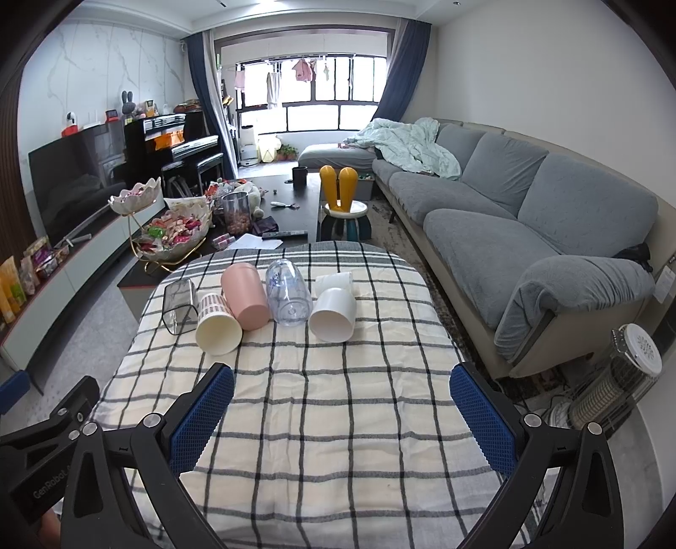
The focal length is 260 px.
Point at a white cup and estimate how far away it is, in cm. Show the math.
Position in the image: (334, 315)
Edge pixels: (328, 341), (337, 288)
Apparent size = sqrt((337 - 328)^2 + (341 - 288)^2) = 54 px
True size: about 8.2 cm
Depth = focal length * true size / apparent size = 260 * 8.2 / 54 = 39.5 cm
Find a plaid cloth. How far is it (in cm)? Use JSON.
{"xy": [336, 444], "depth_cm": 26.9}
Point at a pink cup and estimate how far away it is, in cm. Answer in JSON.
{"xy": [240, 281], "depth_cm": 41.1}
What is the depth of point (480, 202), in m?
1.288
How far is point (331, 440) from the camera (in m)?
0.272
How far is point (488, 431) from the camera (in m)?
0.069
